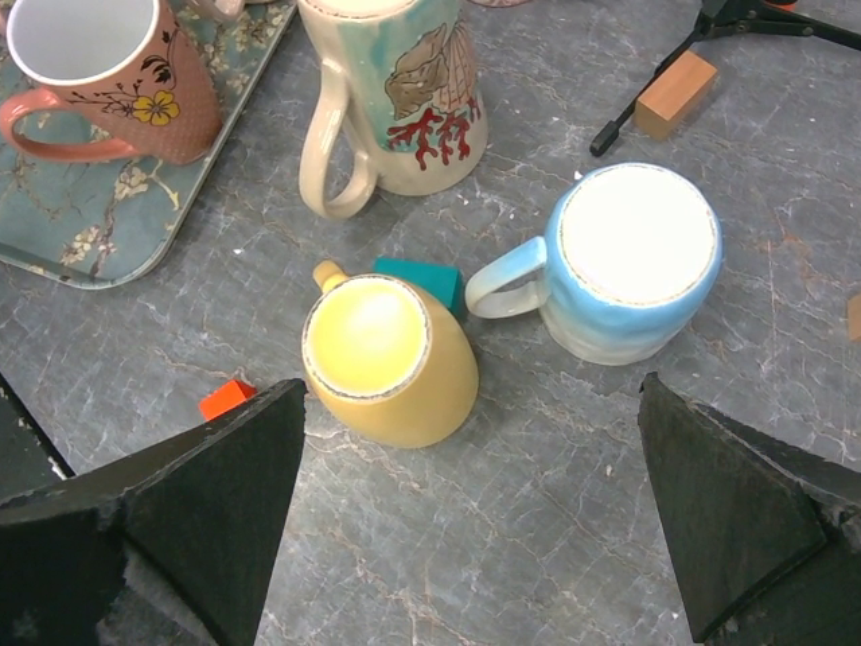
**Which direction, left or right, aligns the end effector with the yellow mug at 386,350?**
From what I can see, left.

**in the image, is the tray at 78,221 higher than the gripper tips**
Yes.

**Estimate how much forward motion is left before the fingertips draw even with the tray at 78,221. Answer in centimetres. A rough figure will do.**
About 22 centimetres along the axis.

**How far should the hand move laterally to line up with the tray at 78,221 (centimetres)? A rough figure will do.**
27 centimetres left to line up with the tray at 78,221.

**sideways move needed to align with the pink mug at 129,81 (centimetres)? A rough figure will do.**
Something like 18 centimetres left.

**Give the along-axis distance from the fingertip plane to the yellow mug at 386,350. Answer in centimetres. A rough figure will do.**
Approx. 6 centimetres.

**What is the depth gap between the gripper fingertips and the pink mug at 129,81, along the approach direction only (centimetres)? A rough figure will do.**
21 centimetres in the pointing direction.

